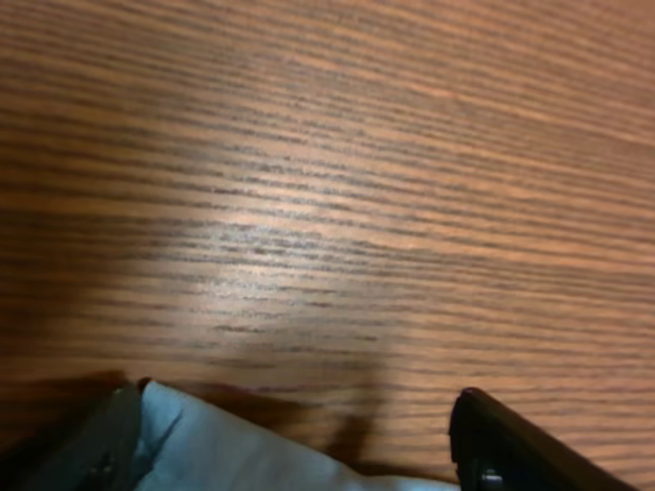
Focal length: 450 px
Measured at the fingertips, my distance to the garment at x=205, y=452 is 0.9 in.
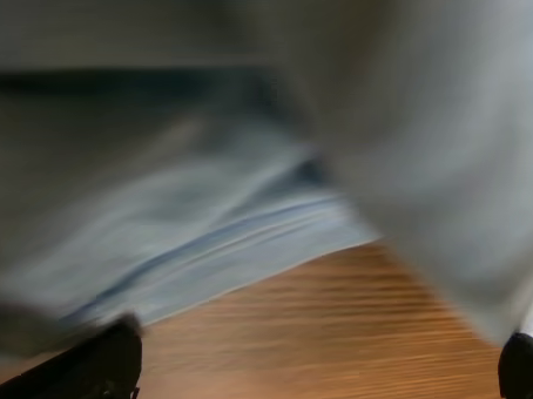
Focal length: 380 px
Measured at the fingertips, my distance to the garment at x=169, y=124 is 2.4 in.
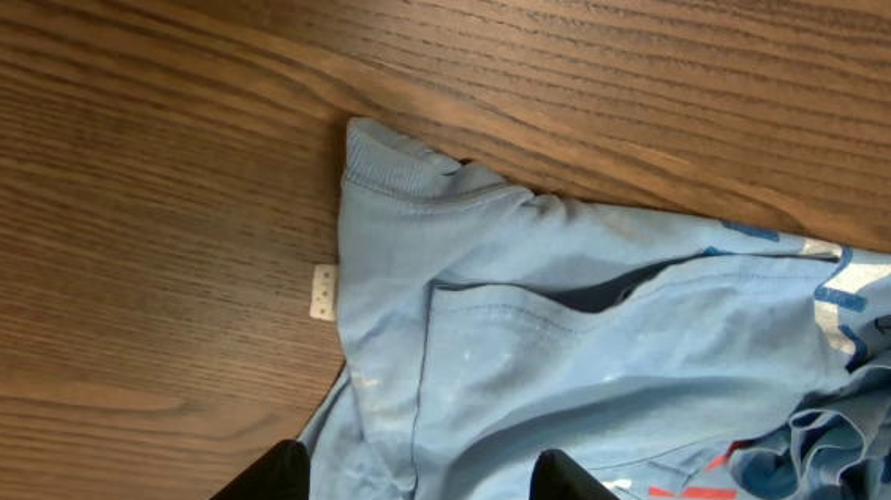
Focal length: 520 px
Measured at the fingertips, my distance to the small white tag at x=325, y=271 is 5.1 in.
